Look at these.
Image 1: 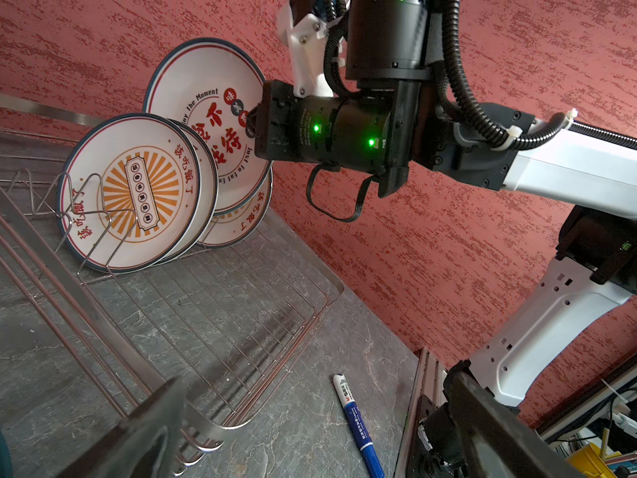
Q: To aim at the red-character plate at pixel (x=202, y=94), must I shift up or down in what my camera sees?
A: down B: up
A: B: up
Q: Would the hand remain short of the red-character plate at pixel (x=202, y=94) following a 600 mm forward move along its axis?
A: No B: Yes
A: A: No
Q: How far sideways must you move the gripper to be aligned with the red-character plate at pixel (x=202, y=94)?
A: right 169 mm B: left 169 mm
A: B: left 169 mm
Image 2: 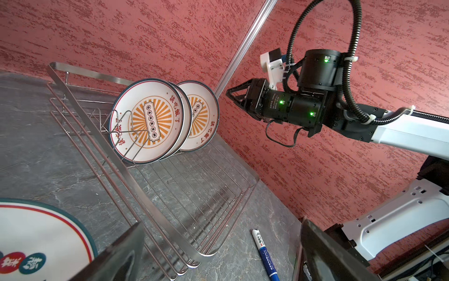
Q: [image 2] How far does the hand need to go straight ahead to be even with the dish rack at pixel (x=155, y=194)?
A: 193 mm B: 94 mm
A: A: 193 mm
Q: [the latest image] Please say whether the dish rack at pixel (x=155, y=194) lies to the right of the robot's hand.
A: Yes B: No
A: B: No
